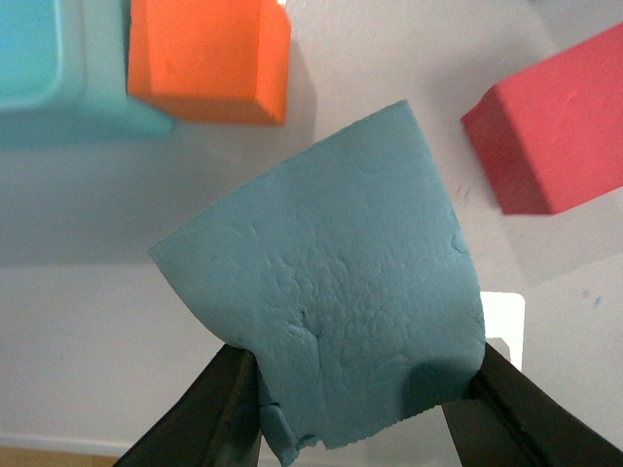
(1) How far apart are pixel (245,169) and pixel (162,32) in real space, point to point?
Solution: Roughly 0.085 meters.
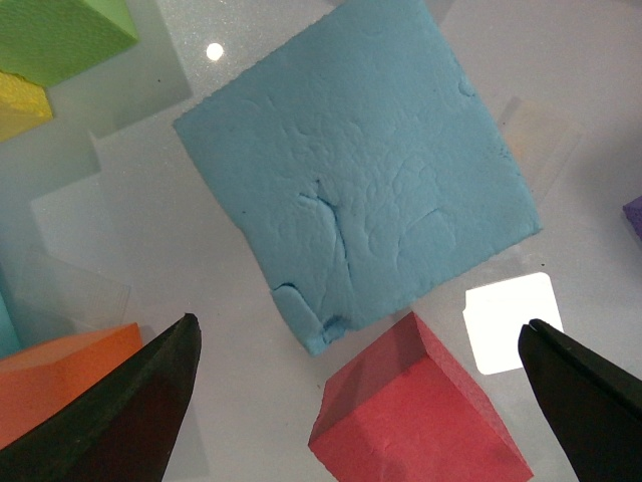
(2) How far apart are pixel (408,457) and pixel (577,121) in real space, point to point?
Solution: Roughly 0.168 meters.
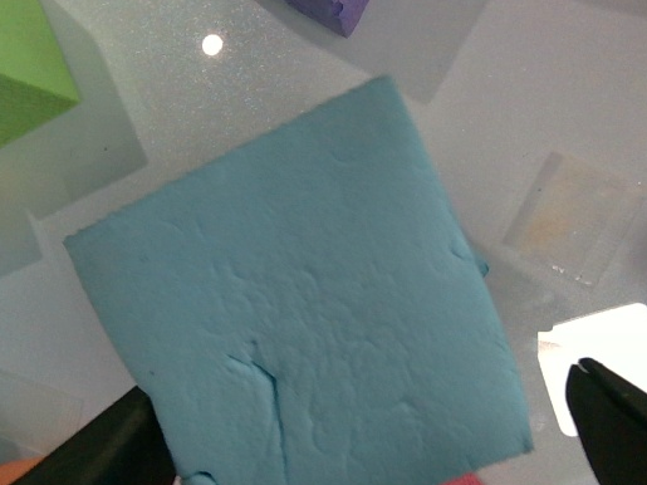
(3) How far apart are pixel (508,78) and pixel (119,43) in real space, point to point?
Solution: Roughly 0.162 meters.
